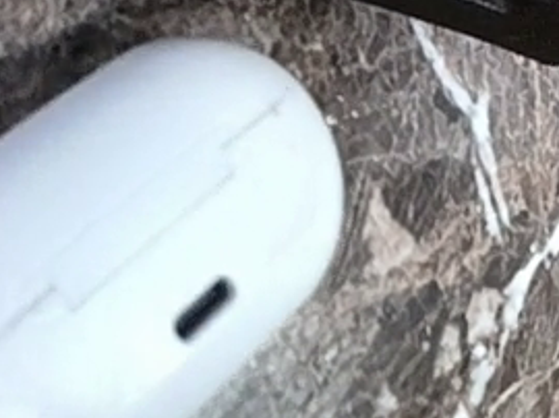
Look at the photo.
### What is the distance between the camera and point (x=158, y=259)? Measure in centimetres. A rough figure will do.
7

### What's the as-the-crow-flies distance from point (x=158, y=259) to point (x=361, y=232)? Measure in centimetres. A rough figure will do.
6

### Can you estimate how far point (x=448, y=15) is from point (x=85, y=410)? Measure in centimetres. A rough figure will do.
7

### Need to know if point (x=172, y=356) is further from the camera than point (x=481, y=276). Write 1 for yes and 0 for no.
0

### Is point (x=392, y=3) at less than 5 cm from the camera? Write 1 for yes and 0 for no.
0

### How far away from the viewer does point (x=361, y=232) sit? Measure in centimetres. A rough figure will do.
13

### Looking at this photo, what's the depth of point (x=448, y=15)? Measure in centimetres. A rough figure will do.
10

